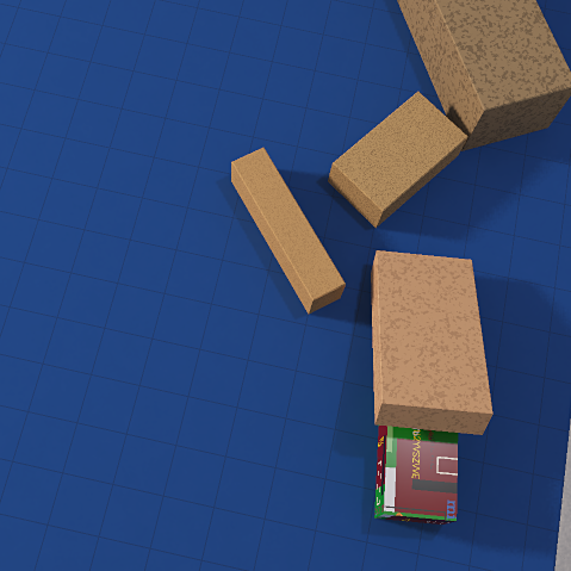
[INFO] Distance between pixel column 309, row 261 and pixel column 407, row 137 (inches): 5.0
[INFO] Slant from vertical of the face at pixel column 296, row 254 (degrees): 89
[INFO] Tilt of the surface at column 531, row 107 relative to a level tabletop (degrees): 90
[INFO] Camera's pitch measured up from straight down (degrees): 20
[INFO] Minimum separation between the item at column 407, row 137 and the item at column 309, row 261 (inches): 1.5
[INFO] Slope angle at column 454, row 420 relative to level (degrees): 67
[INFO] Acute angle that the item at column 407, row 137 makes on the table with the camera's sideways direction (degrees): 43
